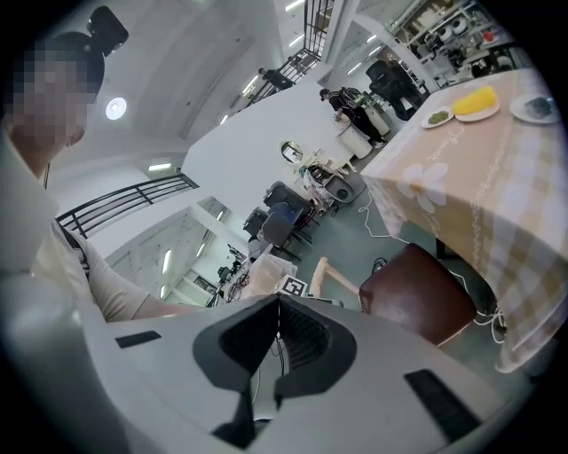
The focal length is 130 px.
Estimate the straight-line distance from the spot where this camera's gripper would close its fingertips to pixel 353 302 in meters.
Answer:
1.110

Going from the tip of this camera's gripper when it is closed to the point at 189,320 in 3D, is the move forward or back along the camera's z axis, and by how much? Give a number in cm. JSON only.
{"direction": "back", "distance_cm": 4.9}

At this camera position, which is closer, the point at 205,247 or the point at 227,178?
the point at 227,178

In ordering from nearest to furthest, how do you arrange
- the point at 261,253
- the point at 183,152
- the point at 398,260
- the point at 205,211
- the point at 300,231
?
1. the point at 398,260
2. the point at 300,231
3. the point at 261,253
4. the point at 205,211
5. the point at 183,152

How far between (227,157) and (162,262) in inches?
130.35

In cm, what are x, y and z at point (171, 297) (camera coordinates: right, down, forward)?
(-400.7, 252.6, 380.5)

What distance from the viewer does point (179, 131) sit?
3.643 metres

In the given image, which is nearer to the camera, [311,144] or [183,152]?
[311,144]

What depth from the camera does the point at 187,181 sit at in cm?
344.2

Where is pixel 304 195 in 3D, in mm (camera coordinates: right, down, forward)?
(574, -795, 3086)

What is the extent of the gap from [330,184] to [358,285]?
1532mm

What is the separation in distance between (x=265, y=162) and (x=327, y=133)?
1568 millimetres

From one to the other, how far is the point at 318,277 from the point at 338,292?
33.99 inches

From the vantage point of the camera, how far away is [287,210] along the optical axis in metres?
2.427

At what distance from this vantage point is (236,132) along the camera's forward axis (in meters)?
2.705

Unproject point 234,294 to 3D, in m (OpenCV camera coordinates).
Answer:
(-0.411, 0.592, 1.099)

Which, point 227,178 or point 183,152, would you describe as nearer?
point 227,178

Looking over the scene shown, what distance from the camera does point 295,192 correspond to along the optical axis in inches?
111.57

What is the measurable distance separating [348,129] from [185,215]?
177.72 inches

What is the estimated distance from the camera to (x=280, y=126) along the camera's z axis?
8.514 ft

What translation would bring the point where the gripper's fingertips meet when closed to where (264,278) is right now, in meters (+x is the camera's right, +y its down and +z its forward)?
(-0.134, 0.395, 1.050)

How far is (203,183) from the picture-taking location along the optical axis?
3399mm

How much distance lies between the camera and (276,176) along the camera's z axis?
10.176ft

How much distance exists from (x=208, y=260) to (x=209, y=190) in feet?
9.334

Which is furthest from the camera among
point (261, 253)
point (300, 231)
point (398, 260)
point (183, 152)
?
point (183, 152)

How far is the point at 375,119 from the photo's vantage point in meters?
1.889

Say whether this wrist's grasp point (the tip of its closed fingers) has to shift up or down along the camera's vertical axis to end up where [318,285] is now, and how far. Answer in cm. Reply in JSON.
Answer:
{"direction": "down", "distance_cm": 13.2}
